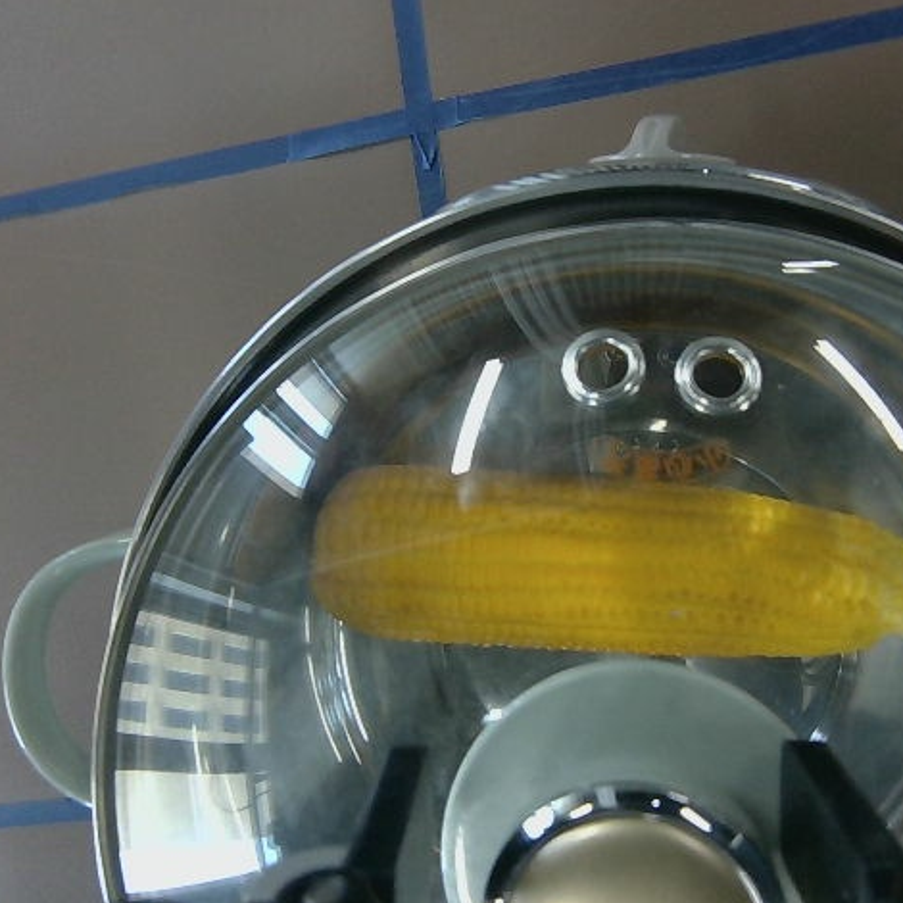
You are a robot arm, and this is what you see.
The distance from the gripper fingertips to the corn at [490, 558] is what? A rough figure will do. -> Looks like 8 cm.
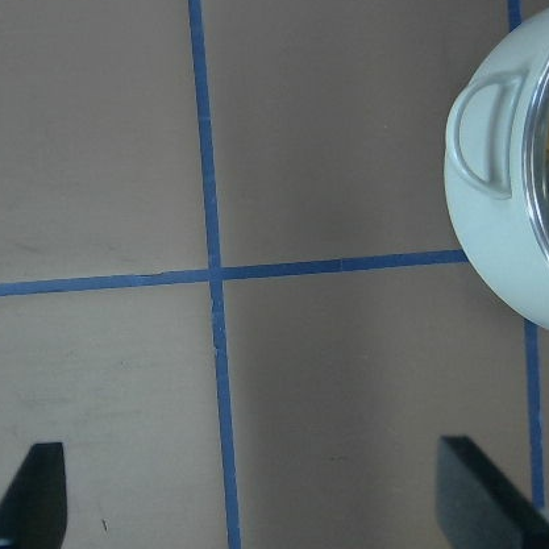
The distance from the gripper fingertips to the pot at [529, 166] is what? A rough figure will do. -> Looks like 26 cm.
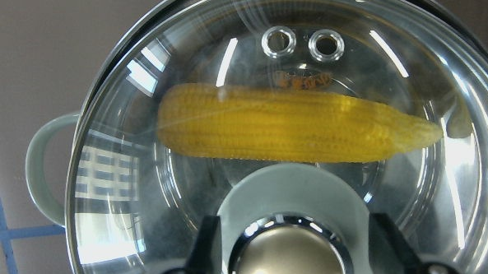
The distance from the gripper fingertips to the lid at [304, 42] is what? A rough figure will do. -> Looks like 11 cm.
